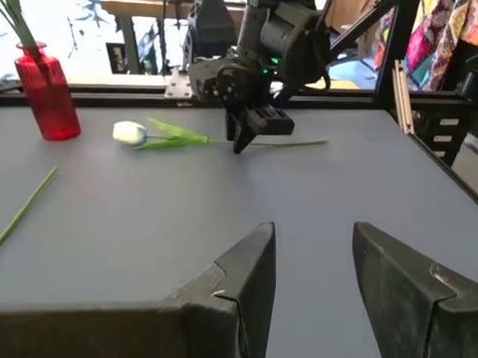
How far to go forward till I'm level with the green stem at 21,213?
22.2 centimetres
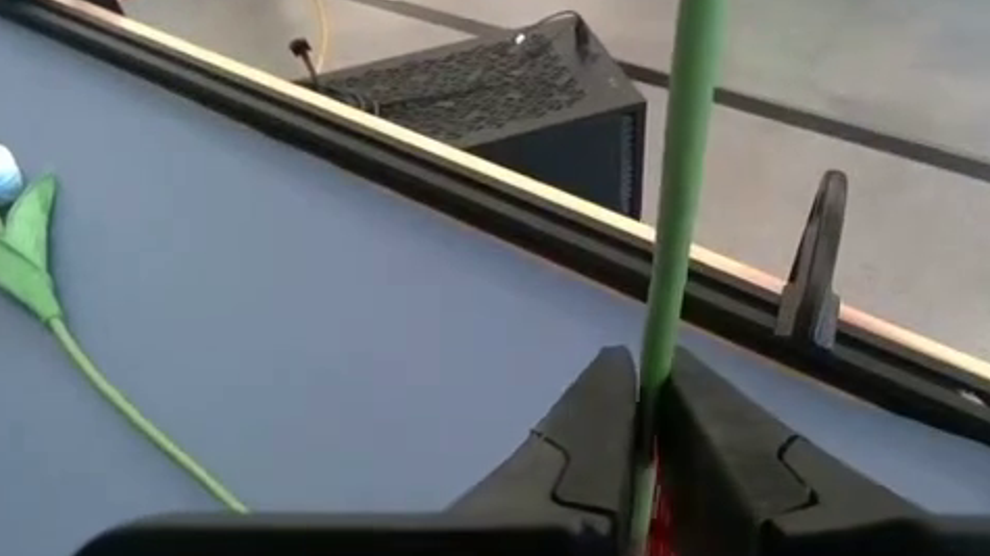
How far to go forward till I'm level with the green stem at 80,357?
16.2 centimetres
